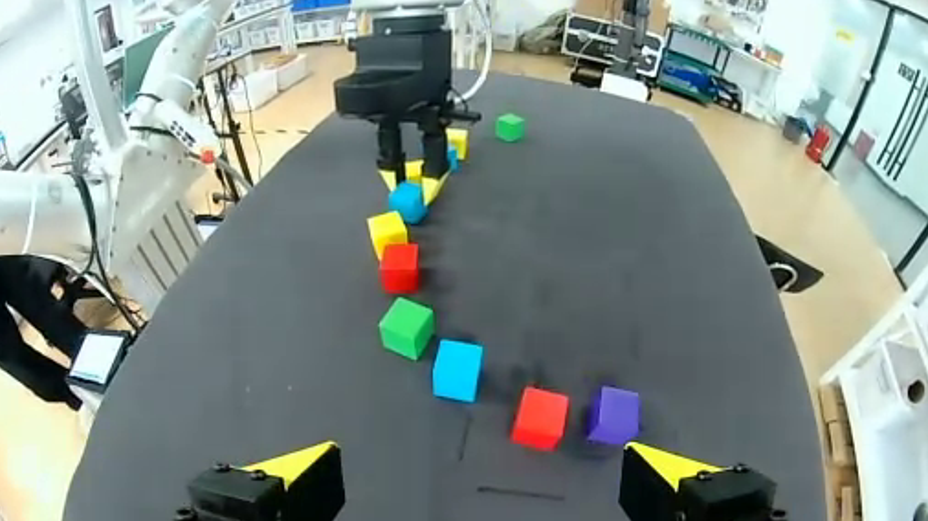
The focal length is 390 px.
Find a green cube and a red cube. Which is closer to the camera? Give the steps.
Green cube: at (408, 325), depth ~ 27.3 cm
Red cube: at (543, 413), depth ~ 24.0 cm
Comparison: 24.0 < 27.3
Answer: red cube
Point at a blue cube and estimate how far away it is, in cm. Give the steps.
Pixel: (457, 362)
Edge pixels: (452, 398), (461, 342)
Size in the image = sqrt((461 - 452)**2 + (398 - 342)**2) = 57 px
Real size ~ 3.9 cm
Distance from the camera = focal length * real size / size in the image = 390 * 3.9 / 57 = 26.7 cm
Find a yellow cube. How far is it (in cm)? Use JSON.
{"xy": [387, 230], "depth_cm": 33.5}
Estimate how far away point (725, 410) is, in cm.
27.7
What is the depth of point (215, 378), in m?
0.258
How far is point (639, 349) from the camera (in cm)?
31.0
